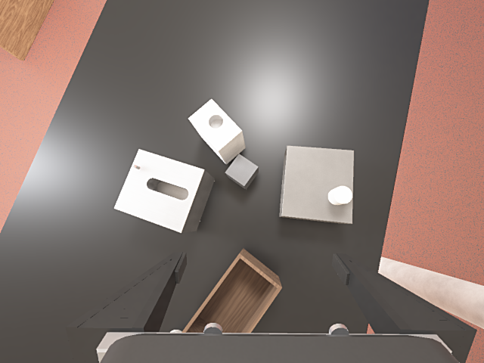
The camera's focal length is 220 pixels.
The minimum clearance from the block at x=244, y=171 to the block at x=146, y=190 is 21 mm.
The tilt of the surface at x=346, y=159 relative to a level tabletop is 0°.
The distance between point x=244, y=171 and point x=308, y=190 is 86 mm.
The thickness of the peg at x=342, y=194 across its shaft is 20 mm.
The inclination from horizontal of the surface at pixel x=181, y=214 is 0°.
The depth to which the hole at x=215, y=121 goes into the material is 13 mm.
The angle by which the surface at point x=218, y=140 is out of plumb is 90°.
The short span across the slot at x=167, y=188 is 15 mm.
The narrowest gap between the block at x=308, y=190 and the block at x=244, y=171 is 35 mm.
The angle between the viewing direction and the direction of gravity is 12°.
